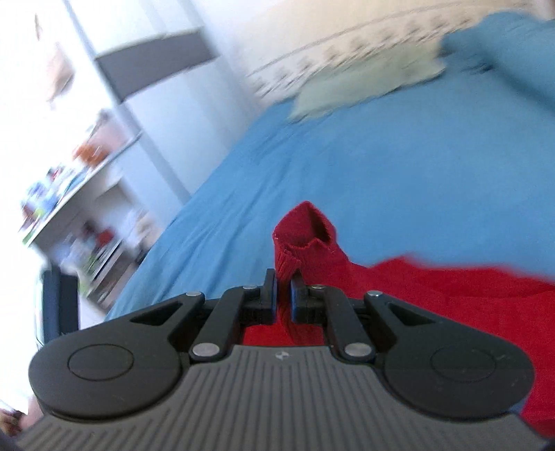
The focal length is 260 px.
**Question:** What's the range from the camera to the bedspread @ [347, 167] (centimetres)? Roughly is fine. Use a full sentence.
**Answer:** From where the picture was taken, the bedspread @ [347, 167] is about 53 cm away.

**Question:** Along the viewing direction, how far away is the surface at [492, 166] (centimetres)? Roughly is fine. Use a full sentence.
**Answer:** The distance from the camera to the surface at [492, 166] is 32 cm.

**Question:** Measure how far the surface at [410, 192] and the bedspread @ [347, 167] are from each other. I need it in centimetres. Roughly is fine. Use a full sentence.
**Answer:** A straight line from the surface at [410, 192] to the bedspread @ [347, 167] would be 18 cm long.

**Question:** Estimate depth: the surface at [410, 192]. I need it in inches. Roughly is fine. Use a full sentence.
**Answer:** The surface at [410, 192] has a depth from the camera of 15 in.

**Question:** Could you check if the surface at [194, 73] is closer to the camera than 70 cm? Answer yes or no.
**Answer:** no

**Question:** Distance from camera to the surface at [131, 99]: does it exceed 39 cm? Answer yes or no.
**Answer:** yes

